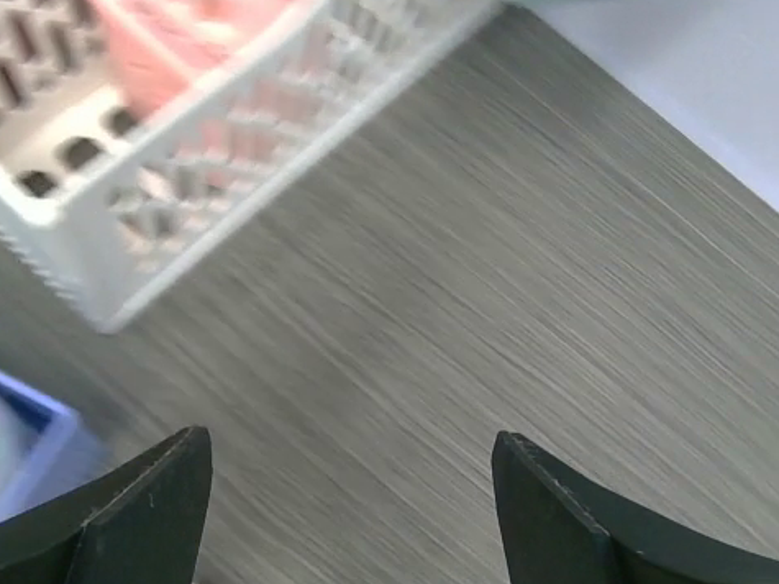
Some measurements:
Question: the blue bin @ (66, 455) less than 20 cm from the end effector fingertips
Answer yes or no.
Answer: yes

